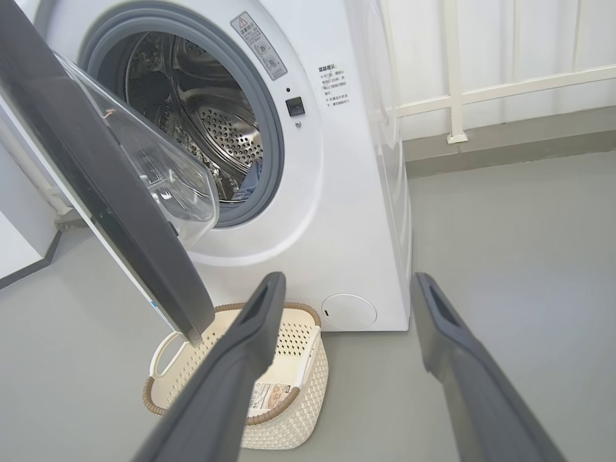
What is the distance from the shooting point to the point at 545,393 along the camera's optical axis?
42.5cm

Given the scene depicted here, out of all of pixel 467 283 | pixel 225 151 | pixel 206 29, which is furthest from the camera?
pixel 225 151

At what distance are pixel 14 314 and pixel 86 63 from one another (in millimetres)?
1236

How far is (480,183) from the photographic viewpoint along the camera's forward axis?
1006mm

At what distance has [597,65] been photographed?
90.8 cm

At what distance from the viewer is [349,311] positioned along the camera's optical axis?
0.583 m

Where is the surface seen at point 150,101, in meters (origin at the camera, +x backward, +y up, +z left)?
(-0.685, 0.273, 0.329)

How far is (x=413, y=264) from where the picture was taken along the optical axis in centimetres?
76.1

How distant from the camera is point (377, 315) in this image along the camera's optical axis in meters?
0.568

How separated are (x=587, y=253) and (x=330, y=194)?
59.7 centimetres

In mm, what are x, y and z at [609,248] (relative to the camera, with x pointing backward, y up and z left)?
(-607, -37, -644)

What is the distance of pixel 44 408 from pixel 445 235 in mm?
1052

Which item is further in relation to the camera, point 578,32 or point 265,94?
point 578,32

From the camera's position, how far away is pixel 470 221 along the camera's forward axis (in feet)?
2.765

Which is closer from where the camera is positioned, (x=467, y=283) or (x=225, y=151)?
(x=467, y=283)

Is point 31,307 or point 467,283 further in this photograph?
point 31,307

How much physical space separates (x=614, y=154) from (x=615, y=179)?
19.5 centimetres

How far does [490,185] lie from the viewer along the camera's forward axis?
97.2 centimetres

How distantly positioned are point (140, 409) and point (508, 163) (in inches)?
49.48

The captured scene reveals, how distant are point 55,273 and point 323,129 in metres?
1.549

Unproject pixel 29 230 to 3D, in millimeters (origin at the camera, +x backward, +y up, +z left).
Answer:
(-1502, 1, 1260)

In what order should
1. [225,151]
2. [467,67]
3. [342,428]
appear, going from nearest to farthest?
1. [342,428]
2. [225,151]
3. [467,67]

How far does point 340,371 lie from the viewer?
57.4cm
